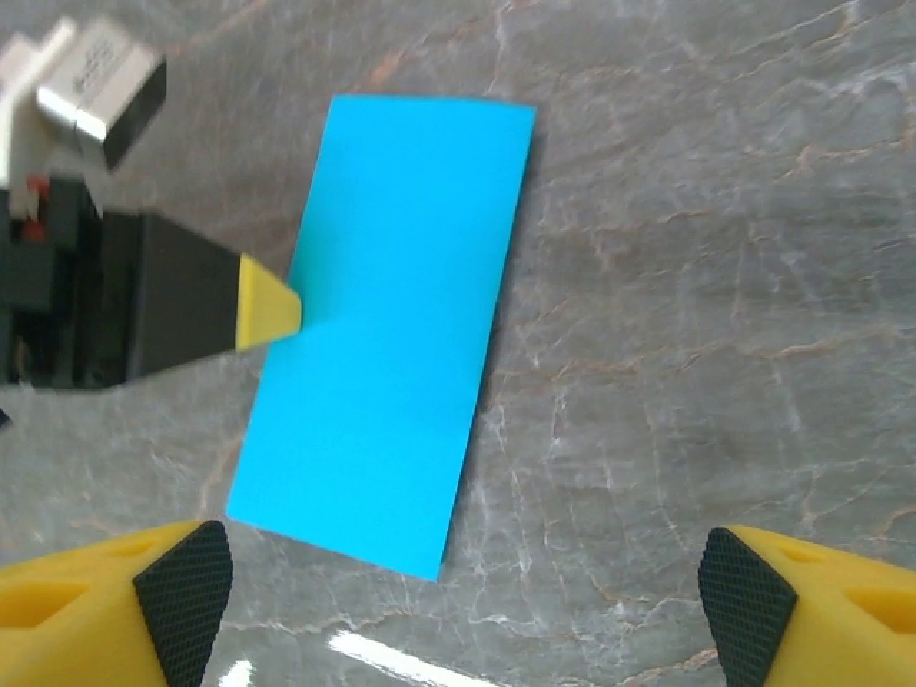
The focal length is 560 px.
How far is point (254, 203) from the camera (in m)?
0.29
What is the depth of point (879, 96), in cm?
19.1
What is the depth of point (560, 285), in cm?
22.0
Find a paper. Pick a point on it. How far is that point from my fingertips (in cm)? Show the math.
Where the fingertips would meet: at (466, 549), depth ≈ 9.3 cm
Paper: at (354, 450), depth ≈ 22.8 cm
Forward = object depth − fingertip depth = 22.8 − 9.3 = 13.5 cm
Right of the fingertips ≈ -4.5 cm
Down from the fingertips ≈ 1.0 cm
Distance = √(forward² + right² + down²) = √(13.5² + (-4.5)² + 1.0²) = 14.3 cm
